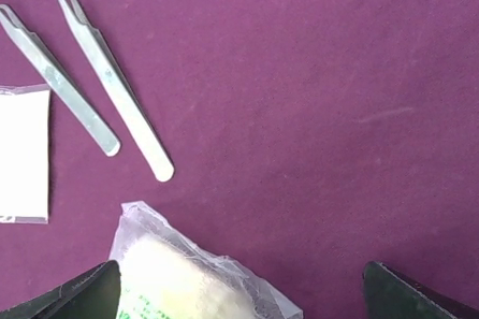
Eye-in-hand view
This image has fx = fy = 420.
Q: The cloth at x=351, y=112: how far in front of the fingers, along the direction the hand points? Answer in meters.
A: 0.050
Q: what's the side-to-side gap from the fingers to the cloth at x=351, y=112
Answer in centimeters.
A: right by 4.1
